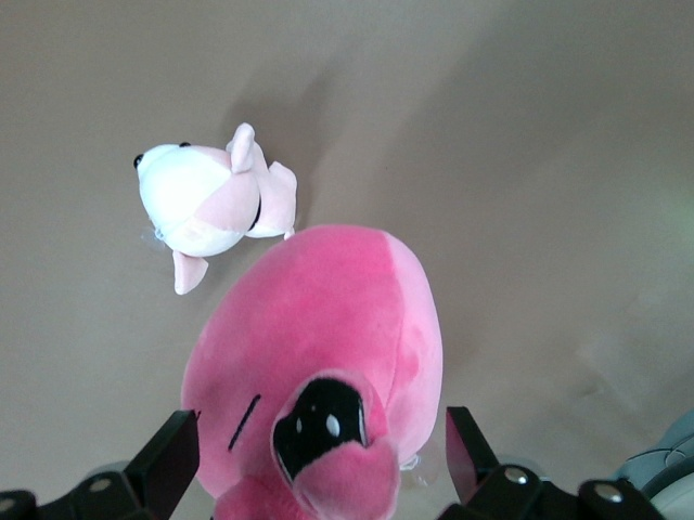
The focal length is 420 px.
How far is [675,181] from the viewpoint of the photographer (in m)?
0.523

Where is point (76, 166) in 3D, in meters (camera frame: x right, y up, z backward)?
(-0.335, 0.117, -0.510)

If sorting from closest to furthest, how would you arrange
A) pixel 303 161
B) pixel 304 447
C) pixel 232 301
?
pixel 304 447 < pixel 232 301 < pixel 303 161

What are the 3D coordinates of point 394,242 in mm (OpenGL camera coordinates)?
(23, 10, -213)

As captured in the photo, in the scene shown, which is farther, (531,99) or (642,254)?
(642,254)

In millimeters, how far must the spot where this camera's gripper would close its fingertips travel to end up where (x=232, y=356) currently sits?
47

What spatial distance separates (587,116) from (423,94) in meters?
0.198

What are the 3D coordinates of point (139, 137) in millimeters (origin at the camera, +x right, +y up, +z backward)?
(-251, 149, -498)

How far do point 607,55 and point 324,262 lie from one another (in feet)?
1.546

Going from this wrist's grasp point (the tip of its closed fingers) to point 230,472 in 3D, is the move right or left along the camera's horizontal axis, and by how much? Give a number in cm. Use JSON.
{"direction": "left", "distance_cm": 3.4}

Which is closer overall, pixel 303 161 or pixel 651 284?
pixel 303 161

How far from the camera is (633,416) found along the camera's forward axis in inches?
25.95

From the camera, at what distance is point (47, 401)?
0.638 m

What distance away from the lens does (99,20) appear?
1.484 ft

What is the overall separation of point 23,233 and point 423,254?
52.2 cm

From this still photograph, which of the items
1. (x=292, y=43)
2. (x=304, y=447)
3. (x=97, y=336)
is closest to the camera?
(x=304, y=447)

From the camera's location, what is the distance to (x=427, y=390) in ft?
0.617

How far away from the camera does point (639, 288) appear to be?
1.893 feet

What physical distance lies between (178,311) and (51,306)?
17.6 cm

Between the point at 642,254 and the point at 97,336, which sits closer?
the point at 642,254

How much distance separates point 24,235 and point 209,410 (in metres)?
0.527

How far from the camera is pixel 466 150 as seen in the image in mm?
507

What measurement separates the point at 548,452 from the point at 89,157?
80.1 centimetres

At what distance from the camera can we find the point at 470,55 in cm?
46.9

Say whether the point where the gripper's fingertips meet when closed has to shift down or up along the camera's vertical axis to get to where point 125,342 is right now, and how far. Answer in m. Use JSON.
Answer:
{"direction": "down", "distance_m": 0.057}

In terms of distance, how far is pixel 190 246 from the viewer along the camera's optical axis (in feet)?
1.240

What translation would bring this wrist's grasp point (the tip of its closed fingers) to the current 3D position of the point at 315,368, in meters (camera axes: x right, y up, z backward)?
(-0.003, 0.017, -0.003)
